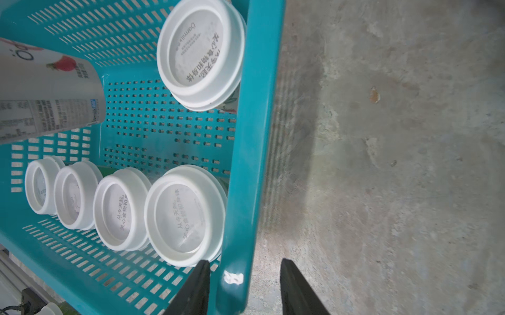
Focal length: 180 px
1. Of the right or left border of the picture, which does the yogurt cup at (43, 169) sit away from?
right
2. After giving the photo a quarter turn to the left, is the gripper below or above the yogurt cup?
above
